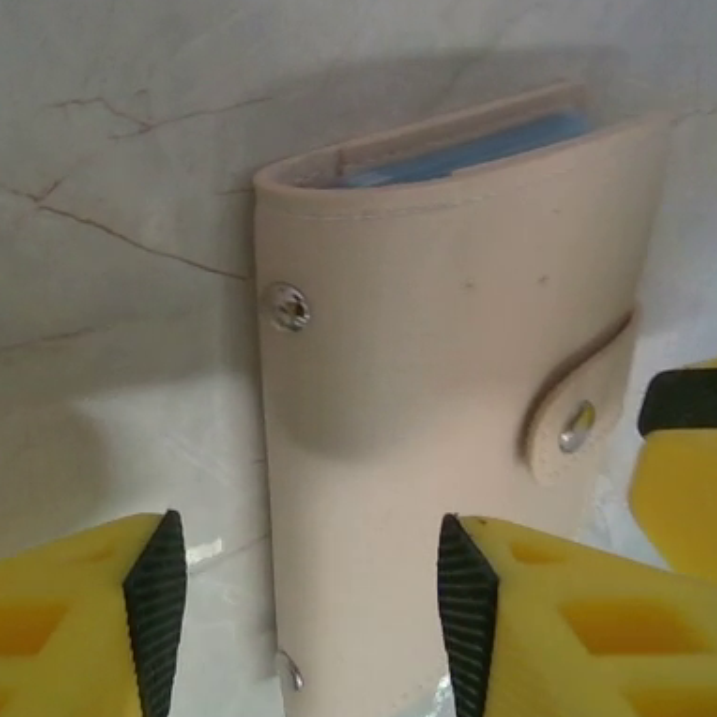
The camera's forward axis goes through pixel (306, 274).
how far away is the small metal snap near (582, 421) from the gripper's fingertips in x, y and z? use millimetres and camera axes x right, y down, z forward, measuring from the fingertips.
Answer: [49, -9, 39]
